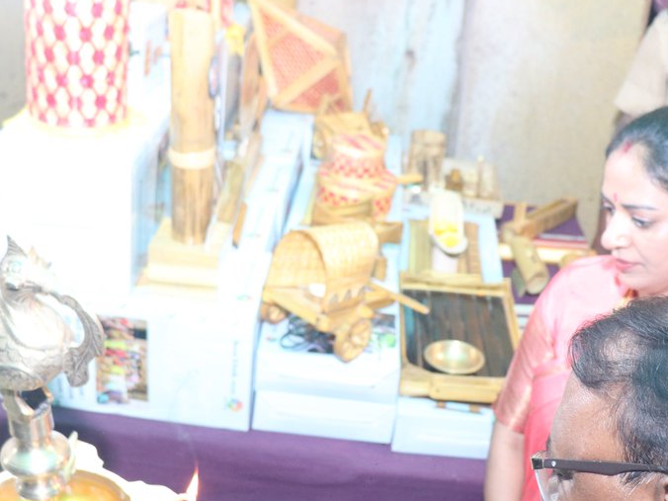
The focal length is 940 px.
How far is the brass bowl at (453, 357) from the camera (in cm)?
255.1
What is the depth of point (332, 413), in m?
2.436
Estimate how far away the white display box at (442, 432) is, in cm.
242.4
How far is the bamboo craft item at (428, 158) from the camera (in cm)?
374.2
